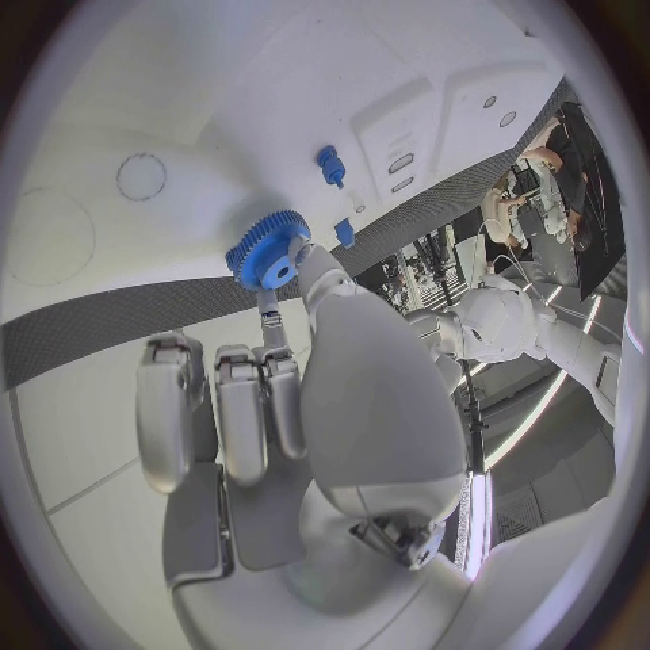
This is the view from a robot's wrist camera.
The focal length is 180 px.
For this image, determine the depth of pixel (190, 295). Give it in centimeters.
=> 18.6 centimeters
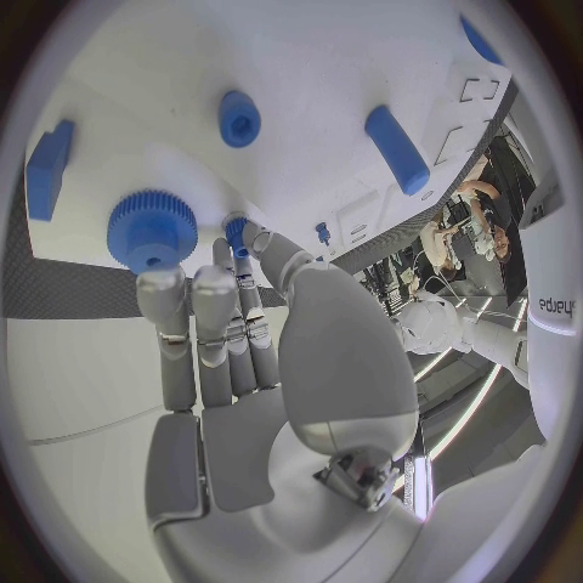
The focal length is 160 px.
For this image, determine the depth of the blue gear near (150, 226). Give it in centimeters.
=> 6.9 centimeters
